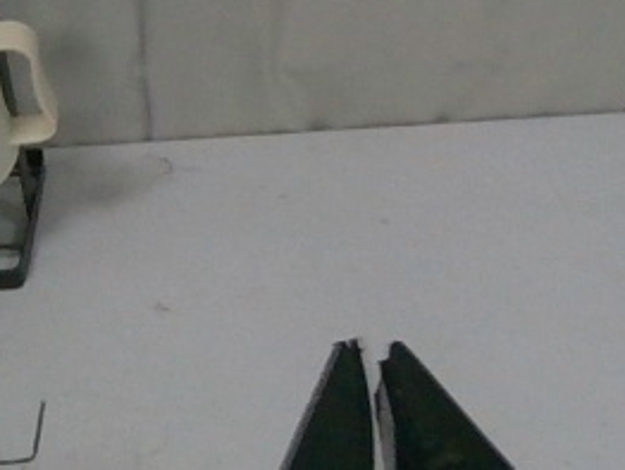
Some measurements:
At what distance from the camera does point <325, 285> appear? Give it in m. 0.535 m
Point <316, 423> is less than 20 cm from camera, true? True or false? true
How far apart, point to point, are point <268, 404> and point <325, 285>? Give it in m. 0.095 m
